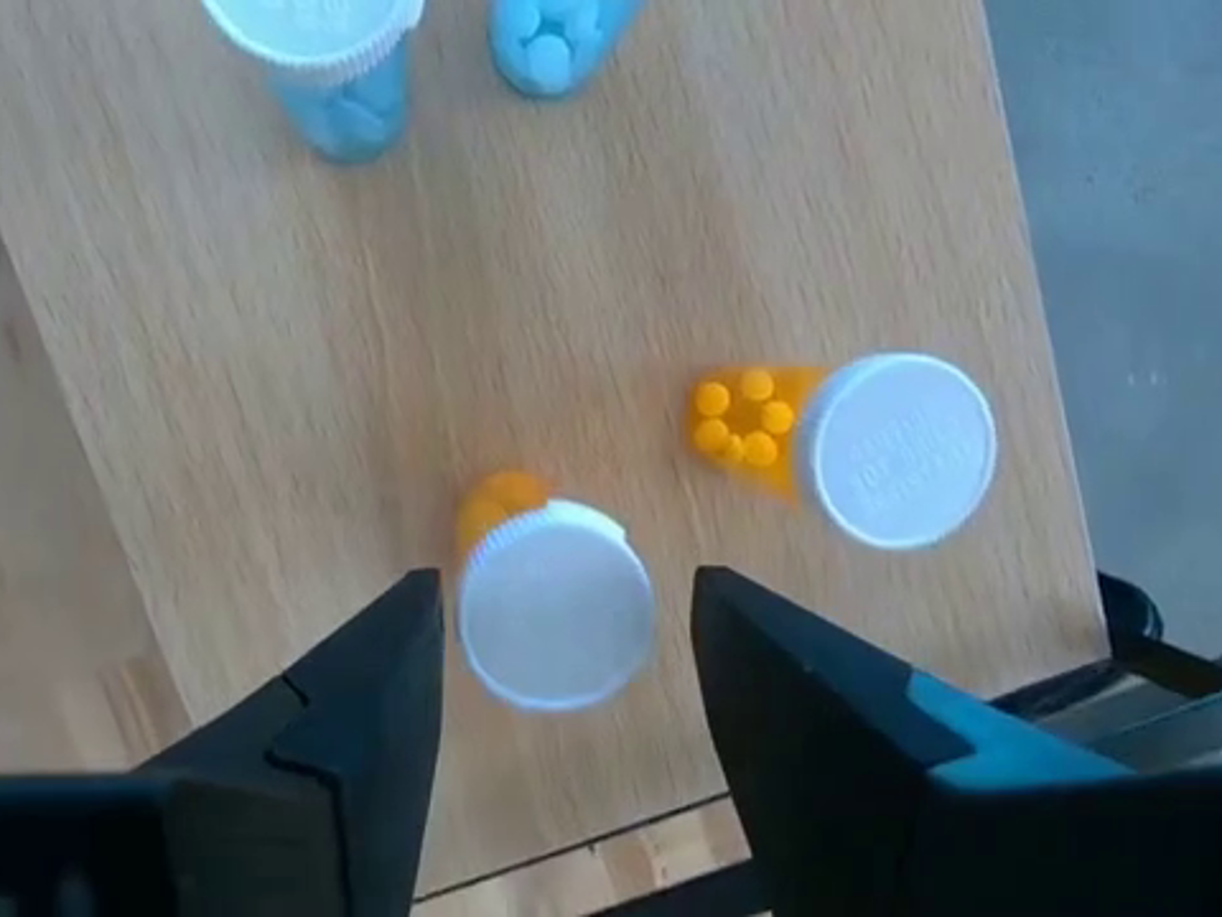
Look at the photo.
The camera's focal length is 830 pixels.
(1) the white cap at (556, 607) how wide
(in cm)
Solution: about 2.5 centimetres
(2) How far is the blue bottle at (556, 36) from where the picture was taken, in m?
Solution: about 0.145 metres
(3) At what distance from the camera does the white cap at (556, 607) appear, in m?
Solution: about 0.108 metres
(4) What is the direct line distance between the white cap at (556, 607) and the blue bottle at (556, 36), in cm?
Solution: about 10.1 centimetres
